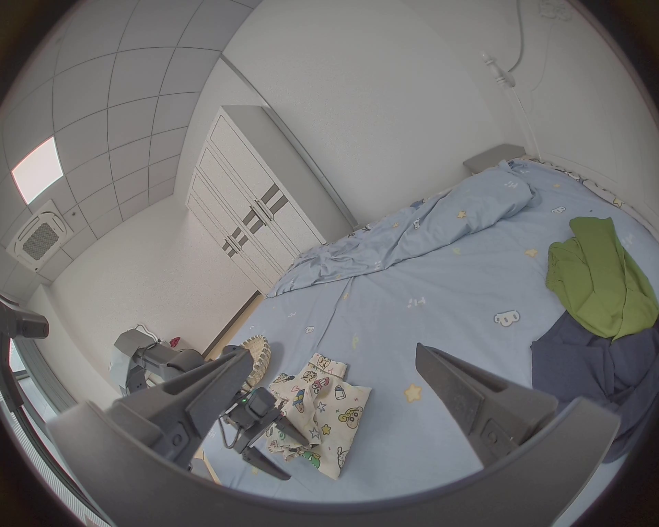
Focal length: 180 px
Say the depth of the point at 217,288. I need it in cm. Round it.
Close to 330 centimetres.

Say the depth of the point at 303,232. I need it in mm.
Close to 1525 millimetres.

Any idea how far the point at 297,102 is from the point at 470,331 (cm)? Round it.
Straight line: 199 centimetres.

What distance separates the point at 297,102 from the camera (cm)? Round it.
Its depth is about 127 centimetres.

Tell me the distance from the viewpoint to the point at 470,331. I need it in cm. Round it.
The point at 470,331 sits about 29 centimetres away.

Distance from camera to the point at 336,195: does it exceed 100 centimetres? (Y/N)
Y

